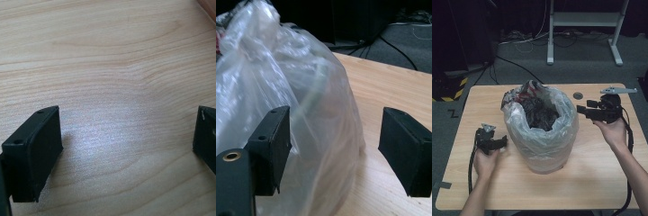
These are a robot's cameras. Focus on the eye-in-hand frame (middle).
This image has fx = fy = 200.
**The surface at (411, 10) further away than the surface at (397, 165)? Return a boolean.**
True

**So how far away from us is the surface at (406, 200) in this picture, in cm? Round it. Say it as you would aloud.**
Twenty-six centimetres

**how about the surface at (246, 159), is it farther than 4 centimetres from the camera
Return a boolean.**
True

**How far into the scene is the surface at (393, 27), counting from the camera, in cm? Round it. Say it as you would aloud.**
One hundred eighty centimetres

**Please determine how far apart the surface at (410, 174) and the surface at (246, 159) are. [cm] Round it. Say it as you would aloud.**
Six centimetres

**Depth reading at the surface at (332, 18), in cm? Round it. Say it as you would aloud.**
One hundred forty-six centimetres

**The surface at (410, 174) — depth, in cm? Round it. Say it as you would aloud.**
Eight centimetres

